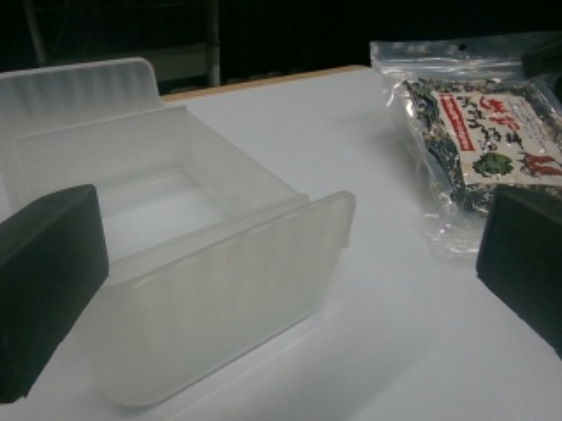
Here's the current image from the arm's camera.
Operator: How far is the spot at (206, 65) from the spot at (346, 227) (centimetres)?
Robot: around 186.8 cm
Operator: Using depth, how far is the spot at (506, 355) from the spot at (434, 286) (centimetres)?
Robot: around 5.5 cm
Operator: How far back from the lens is the spot at (257, 372) (centimetres)?
Robot: around 19.1 cm
